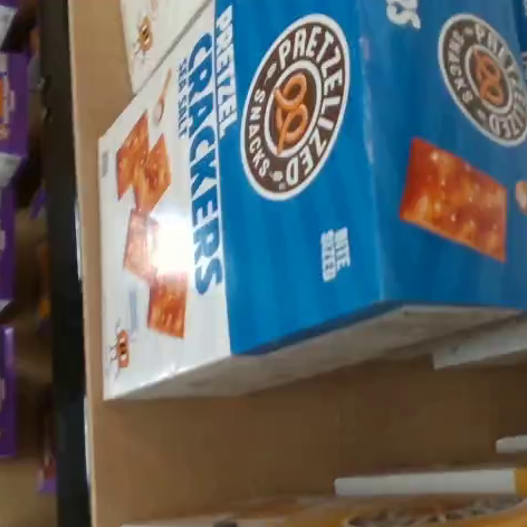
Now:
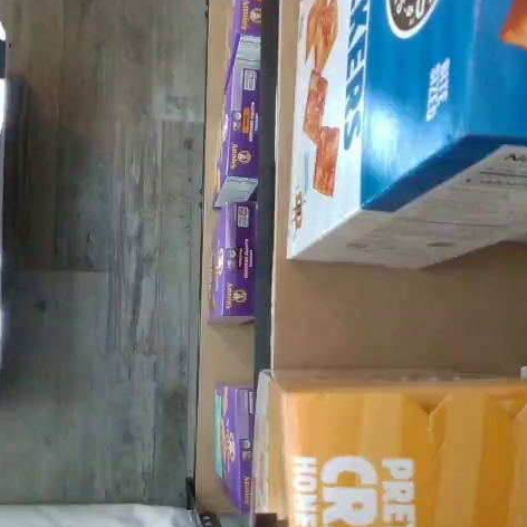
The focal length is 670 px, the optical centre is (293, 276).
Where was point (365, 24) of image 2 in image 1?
[215, 178]
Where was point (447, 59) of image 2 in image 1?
[343, 228]
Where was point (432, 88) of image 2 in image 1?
[326, 252]
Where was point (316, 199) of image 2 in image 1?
[154, 339]
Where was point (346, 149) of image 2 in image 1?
[201, 293]
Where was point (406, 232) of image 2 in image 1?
[257, 370]
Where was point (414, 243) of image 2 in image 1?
[255, 377]
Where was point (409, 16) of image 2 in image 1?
[277, 180]
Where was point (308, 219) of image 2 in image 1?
[141, 358]
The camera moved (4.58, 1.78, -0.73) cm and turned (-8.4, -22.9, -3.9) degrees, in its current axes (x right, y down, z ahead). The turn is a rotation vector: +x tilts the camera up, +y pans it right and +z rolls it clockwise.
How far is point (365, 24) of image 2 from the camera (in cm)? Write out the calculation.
Same point in image 1: (215, 178)
Lens distortion: small
Corrected for the turn = (215, 178) rotated by (8.4, 22.9, 3.9) degrees = (502, 72)
Shift in x = 502 - 365 = 137 px
Pixels from centre = 502 - 293 = 209 px
Depth = (focal length × move right - pixels from centre × move ahead) / shift = (670 × 4.58 - 209 × (-0.73)) / 137 = (3068.6 - (-152.57)) / 137 = 3221.17 / 137 = 23.5 cm
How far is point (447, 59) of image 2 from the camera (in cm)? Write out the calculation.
Same point in image 1: (343, 228)
Lens distortion: small
Corrected for the turn = (343, 228) rotated by (8.4, 22.9, 3.9) degrees = (650, 128)
Shift in x = 650 - 447 = 203 px
Pixels from centre = 650 - 293 = 357 px
Depth = (focal length × move right - pixels from centre × move ahead) / shift = (670 × 4.58 - 357 × (-0.73)) / 203 = (3068.6 - (-260.61)) / 203 = 3329.21 / 203 = 16.4 cm
